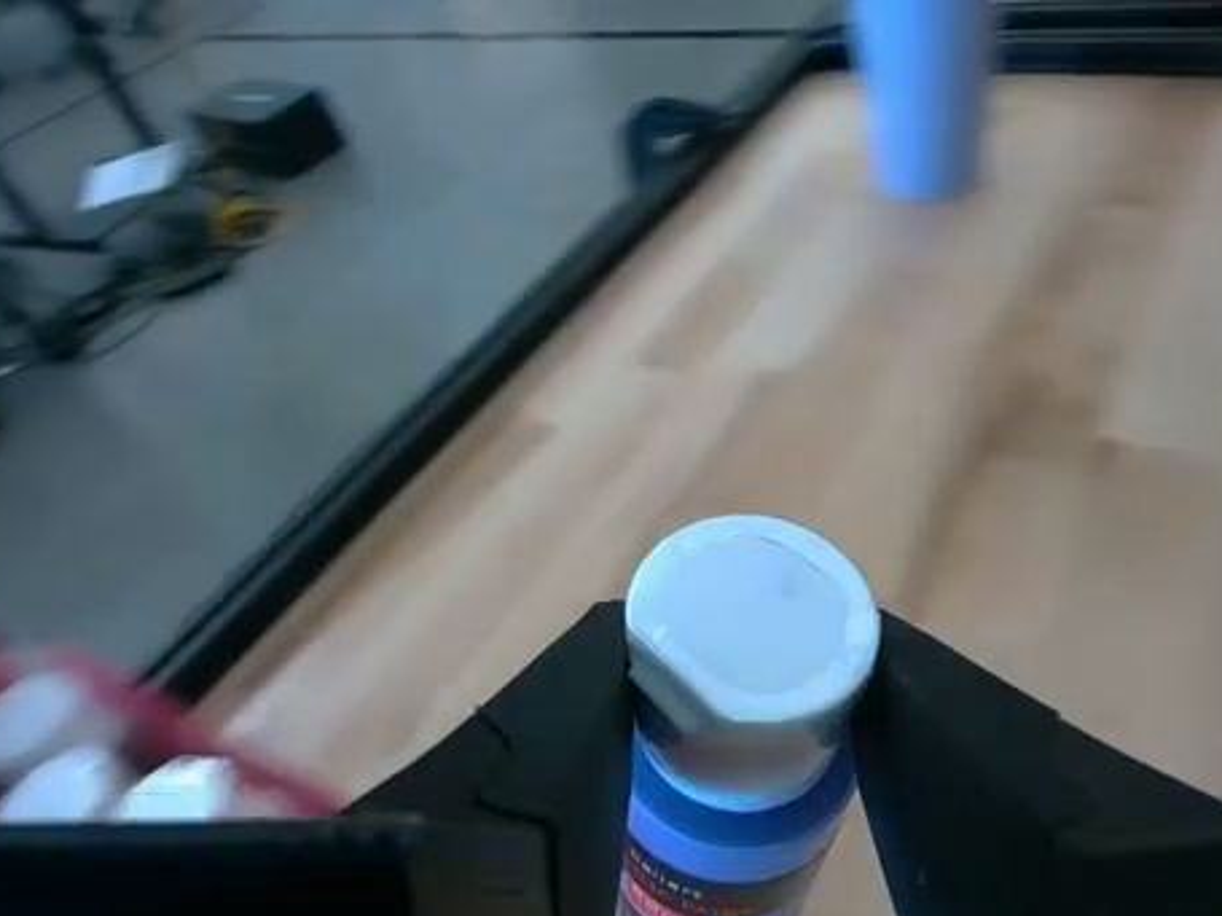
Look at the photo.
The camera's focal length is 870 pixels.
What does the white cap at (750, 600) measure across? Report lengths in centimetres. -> 2.5 cm
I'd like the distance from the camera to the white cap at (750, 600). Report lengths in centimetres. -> 9.3 cm
